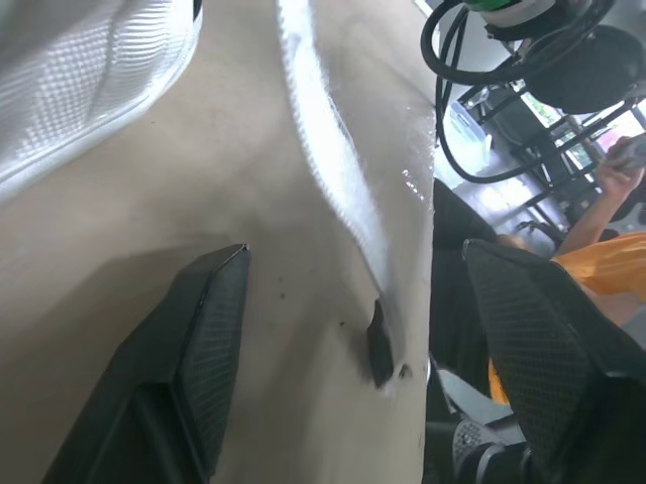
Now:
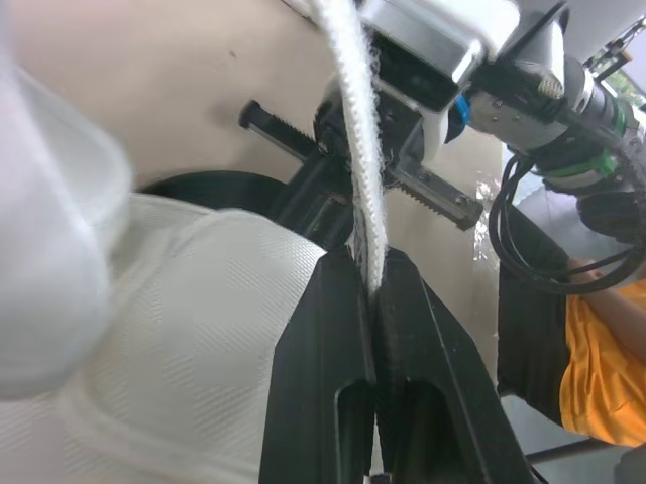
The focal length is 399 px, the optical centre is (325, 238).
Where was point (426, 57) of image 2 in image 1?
out of view
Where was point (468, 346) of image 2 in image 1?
on the gripper
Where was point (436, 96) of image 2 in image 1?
out of view
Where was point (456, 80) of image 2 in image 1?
out of view
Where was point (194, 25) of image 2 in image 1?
out of view
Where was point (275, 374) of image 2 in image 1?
on the gripper
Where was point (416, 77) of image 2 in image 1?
out of view
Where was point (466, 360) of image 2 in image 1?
on the gripper
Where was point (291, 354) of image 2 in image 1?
on the gripper
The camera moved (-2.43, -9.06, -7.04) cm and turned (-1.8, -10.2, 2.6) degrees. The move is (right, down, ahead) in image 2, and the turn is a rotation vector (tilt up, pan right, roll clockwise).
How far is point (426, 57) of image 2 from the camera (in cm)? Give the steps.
Match in image 1: out of view, so can't triangulate
Estimated depth ≈ 12.6 cm
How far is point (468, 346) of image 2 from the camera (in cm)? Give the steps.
Match in image 1: it moves with the camera, so can't triangulate
Estimated depth ≈ 6.4 cm
